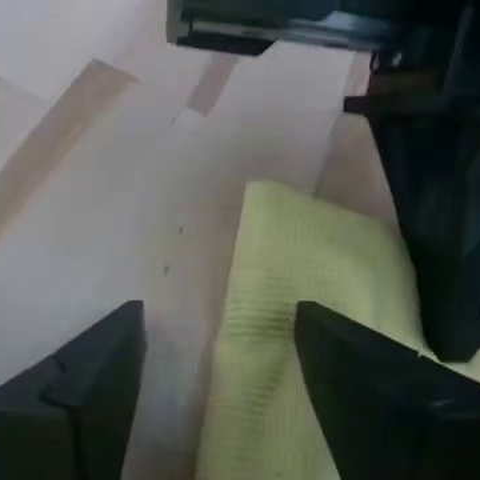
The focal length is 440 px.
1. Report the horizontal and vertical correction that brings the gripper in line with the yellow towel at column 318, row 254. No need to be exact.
Right by 3 centimetres; up by 1 centimetre
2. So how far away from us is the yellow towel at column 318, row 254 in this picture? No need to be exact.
About 12 centimetres
